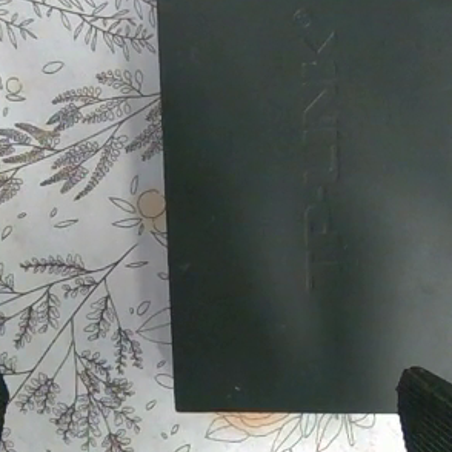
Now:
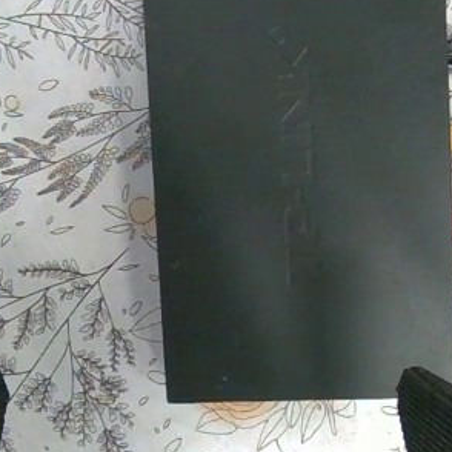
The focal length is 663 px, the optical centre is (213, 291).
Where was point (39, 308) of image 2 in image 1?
[41, 305]
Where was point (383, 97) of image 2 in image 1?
[417, 89]
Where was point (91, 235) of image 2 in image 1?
[97, 230]
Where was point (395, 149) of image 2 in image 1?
[428, 147]
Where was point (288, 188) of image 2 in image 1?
[310, 186]
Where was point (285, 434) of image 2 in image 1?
[299, 443]
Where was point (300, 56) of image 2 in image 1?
[327, 41]
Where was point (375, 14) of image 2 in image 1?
out of view
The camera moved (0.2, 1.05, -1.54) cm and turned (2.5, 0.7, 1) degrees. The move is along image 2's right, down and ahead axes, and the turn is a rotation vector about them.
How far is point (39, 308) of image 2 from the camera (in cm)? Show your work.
Same point in image 1: (41, 305)
Lens distortion: small
Without the rotation = (41, 305) rotated by (-2.5, -0.7, -1) degrees = (33, 337)
Shift in y = 337 - 308 = 29 px
Pixels from centre = 337 - 291 = 46 px
Depth = (focal length × move down - pixels from centre × move ahead) / shift = (663 × 1.05 - 46 × (-1.54)) / 29 = (696.15 - (-70.84)) / 29 = 766.99 / 29 = 26.4 cm
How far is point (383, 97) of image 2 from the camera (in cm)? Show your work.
Same point in image 1: (417, 89)
Lens distortion: small
Without the rotation = (417, 89) rotated by (-2.5, -0.7, -1) degrees = (402, 118)
Shift in y = 118 - 97 = 21 px
Pixels from centre = 118 - 291 = -173 px
Depth = (focal length × move down - pixels from centre × move ahead) / shift = (663 × 1.05 - (-173) × (-1.54)) / 21 = (696.15 - 266.42) / 21 = 429.73 / 21 = 20.5 cm
